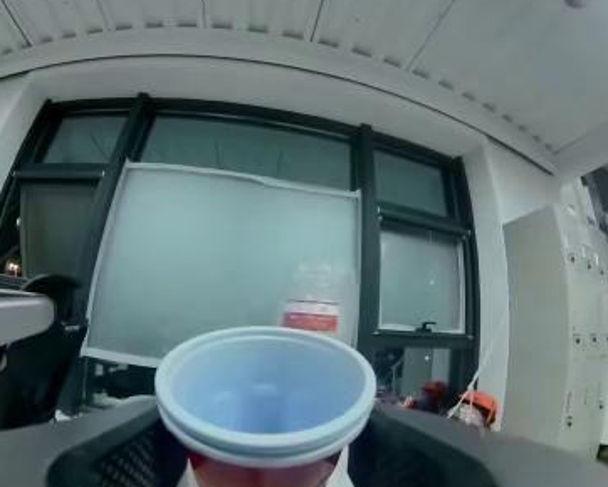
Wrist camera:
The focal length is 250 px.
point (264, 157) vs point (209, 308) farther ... Point (264, 157).
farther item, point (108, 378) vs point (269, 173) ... Point (269, 173).
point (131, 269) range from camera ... 1.27m.
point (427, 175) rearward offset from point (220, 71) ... 0.70m.
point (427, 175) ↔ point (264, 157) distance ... 1.42m.
